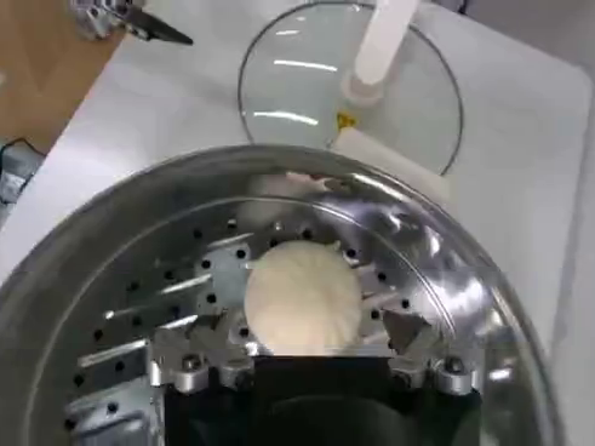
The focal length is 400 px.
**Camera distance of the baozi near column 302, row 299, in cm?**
approximately 23 cm

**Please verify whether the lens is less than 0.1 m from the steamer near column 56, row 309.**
no

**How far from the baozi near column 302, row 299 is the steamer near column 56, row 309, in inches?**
approximately 6 in

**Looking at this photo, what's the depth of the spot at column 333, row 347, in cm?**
approximately 24 cm

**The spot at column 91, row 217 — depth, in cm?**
approximately 20 cm

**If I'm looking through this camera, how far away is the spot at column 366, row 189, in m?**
approximately 0.24 m

